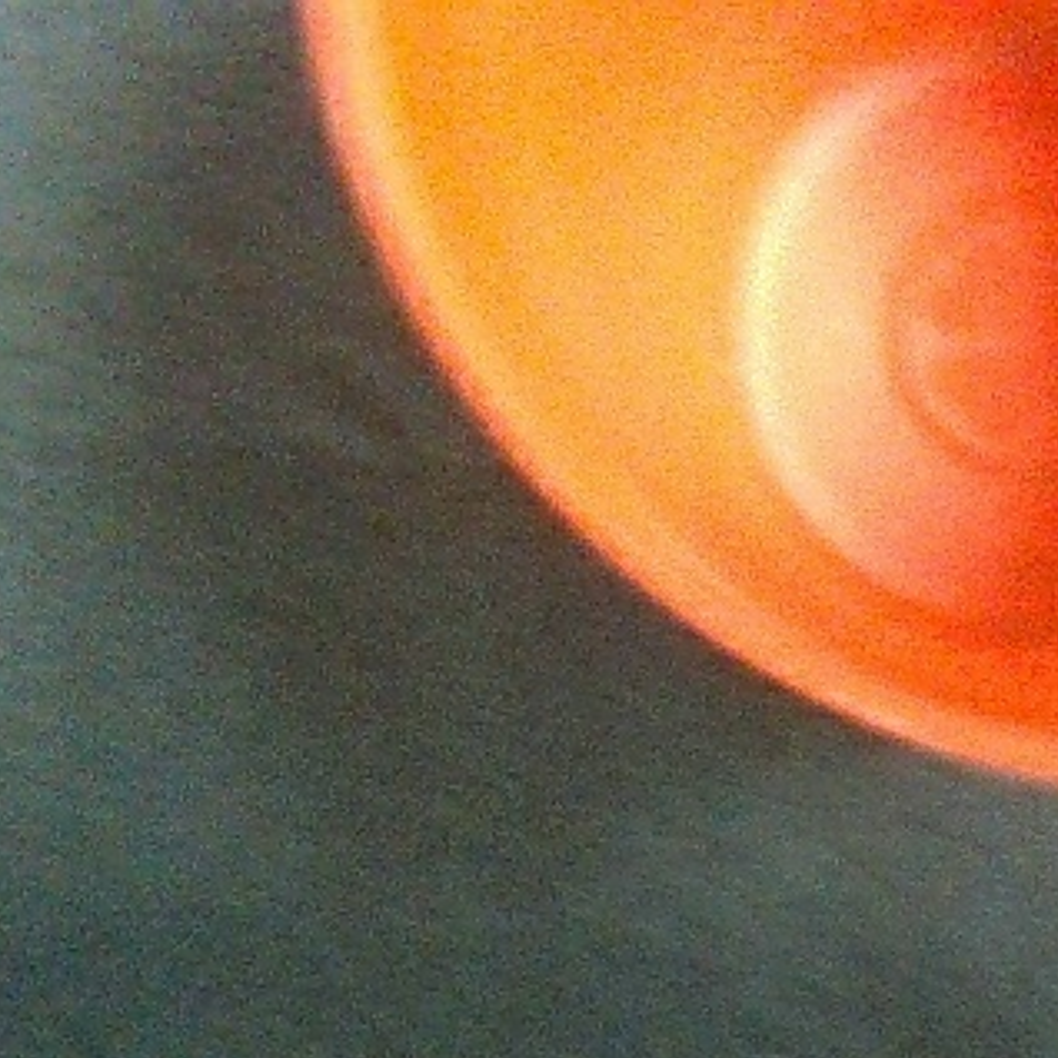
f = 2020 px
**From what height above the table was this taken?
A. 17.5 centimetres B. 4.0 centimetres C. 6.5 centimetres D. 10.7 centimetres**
A

